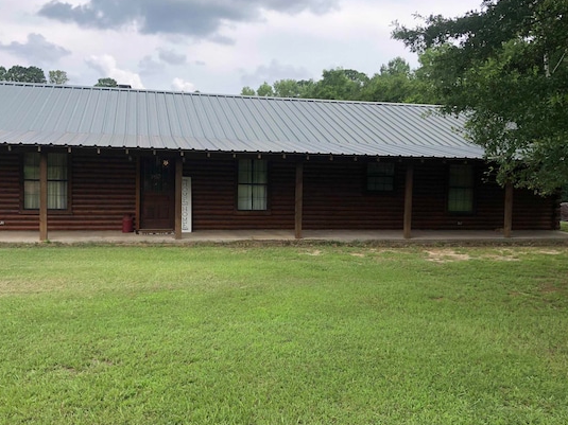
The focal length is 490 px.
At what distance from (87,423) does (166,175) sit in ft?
35.3

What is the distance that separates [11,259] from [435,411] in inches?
320

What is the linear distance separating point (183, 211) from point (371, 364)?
9.83m

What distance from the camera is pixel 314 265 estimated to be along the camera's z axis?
9045 millimetres

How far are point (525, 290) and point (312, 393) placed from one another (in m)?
5.18

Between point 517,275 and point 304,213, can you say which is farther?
point 304,213

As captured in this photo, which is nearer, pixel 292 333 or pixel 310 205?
pixel 292 333

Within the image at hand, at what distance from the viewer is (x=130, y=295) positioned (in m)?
6.36

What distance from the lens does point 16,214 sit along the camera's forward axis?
41.0 feet

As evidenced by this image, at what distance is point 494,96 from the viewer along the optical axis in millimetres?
6028

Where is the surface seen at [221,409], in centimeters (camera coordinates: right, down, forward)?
(-43, 134, 330)

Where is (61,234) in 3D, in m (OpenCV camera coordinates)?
(-5.58, 0.56, 12.01)

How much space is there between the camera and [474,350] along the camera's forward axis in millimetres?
4661

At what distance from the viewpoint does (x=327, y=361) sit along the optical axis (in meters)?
4.21

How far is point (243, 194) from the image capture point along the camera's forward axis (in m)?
14.0

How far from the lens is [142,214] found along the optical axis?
1318 cm

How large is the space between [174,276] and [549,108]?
5.58 m

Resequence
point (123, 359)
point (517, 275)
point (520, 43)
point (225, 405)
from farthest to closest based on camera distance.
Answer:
point (517, 275) > point (520, 43) > point (123, 359) > point (225, 405)

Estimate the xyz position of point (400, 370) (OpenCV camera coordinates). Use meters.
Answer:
(0.96, 1.31, 4.08)

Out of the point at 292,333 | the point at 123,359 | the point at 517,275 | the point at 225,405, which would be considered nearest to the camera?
the point at 225,405

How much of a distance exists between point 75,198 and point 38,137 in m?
2.11

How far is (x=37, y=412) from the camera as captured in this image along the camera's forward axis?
10.4 feet
